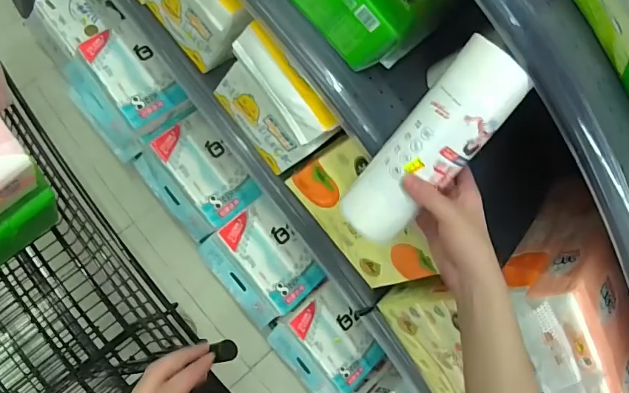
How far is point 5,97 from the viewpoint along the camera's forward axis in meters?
0.348

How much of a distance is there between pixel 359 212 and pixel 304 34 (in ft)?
0.897

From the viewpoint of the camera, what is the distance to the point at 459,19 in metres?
0.660

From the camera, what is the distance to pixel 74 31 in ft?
3.757

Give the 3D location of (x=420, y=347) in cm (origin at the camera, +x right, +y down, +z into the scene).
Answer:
(23.4, 31.7, 91.8)

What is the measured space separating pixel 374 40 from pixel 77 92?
938 millimetres

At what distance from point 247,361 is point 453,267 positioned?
3.828 ft

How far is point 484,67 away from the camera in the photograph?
415 mm

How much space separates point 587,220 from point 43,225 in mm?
789

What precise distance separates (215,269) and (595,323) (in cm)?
101.2

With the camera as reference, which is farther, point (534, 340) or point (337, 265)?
point (337, 265)

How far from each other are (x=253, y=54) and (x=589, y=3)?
0.493 m

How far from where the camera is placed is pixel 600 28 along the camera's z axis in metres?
0.427

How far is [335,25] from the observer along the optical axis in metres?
0.576

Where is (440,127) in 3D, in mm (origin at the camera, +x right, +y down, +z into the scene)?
(125, -68, 433)

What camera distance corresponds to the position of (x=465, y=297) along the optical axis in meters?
0.444

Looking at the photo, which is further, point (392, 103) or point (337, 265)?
point (337, 265)

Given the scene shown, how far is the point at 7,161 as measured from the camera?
0.294 meters

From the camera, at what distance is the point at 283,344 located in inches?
51.71

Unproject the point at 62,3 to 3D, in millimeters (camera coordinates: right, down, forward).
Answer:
(-741, -602, 1136)
